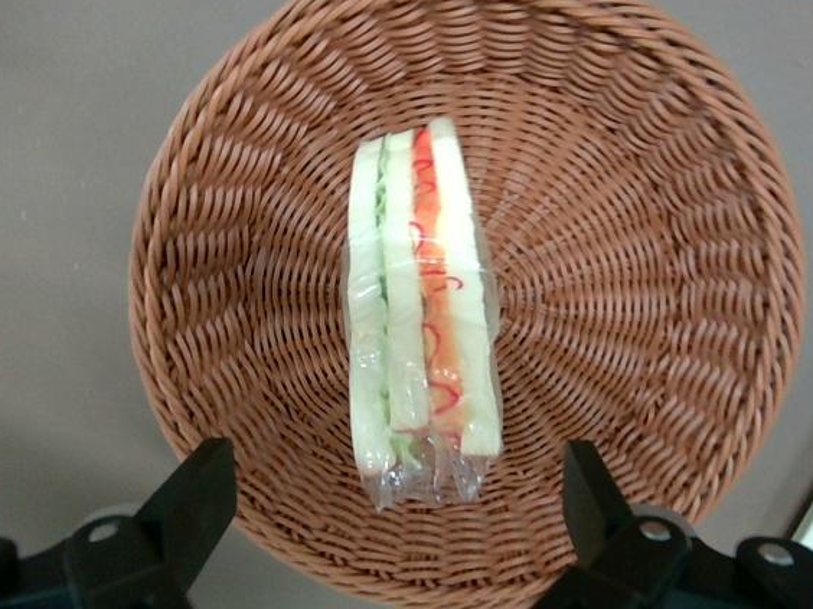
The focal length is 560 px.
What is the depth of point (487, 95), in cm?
26.7
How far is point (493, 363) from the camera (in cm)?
19.2
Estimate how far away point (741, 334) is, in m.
0.253
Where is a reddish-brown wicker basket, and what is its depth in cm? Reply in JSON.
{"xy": [632, 192], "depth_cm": 27.4}
